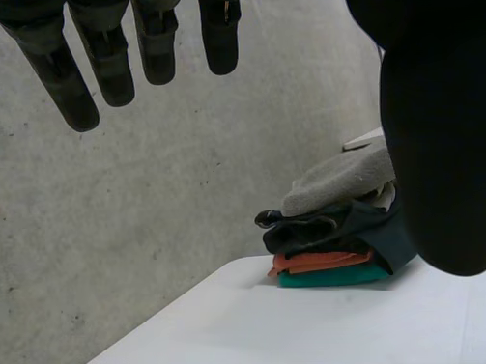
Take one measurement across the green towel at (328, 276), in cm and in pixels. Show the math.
Physical size ≈ 18.2 cm
Endpoints: (279, 282), (384, 270)
Size in the image = √((384 - 279)² + (282 - 270)²) = 106 px
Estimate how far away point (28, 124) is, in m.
0.612
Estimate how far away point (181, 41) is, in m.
0.940
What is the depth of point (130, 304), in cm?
72.2
